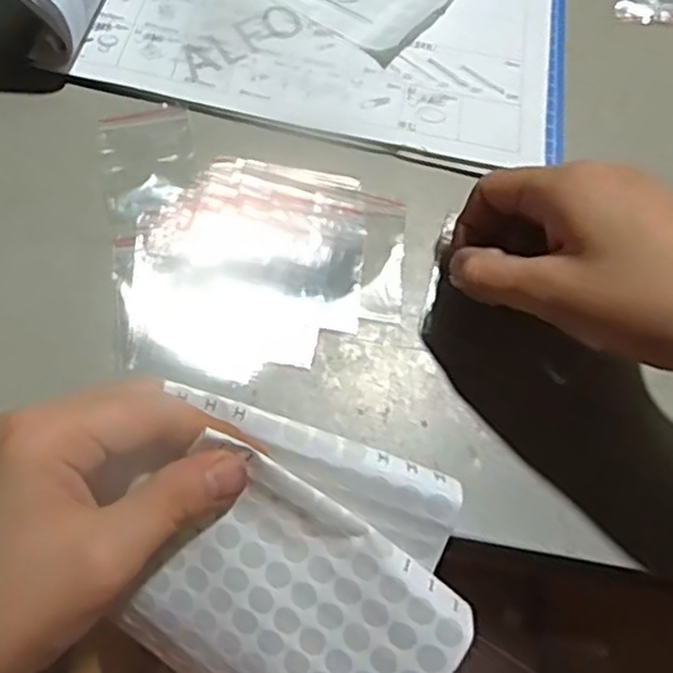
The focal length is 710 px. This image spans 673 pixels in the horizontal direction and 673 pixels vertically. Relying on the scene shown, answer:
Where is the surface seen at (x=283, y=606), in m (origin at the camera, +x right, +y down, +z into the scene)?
(-0.024, 0.101, 0.299)

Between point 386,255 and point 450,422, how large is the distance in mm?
82

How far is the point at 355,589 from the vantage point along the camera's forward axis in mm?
297

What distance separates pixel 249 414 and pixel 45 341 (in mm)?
106

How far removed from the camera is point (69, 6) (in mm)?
327

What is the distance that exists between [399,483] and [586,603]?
0.631 ft

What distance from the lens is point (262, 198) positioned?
35.0 cm

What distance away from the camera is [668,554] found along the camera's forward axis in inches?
14.90

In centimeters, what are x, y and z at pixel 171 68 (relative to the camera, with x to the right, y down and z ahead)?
(-9.4, -15.2, 37.4)

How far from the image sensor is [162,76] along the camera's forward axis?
1.218 ft

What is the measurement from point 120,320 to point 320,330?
94 mm

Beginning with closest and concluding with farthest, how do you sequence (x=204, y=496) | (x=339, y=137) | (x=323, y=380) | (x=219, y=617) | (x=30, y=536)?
(x=30, y=536)
(x=204, y=496)
(x=219, y=617)
(x=323, y=380)
(x=339, y=137)

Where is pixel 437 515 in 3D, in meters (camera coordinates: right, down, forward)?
(0.036, 0.067, 0.309)

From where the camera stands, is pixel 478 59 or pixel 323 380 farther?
pixel 478 59

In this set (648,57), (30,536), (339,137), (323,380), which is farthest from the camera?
(648,57)

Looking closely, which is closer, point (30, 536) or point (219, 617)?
point (30, 536)

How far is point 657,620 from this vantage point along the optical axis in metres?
0.411

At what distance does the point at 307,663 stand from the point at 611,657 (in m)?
0.195

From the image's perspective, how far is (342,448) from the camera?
0.299 metres

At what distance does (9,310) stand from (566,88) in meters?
0.332

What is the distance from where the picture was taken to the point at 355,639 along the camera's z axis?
0.300 meters

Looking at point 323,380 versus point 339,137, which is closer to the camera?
point 323,380

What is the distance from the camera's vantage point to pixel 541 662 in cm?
45.5
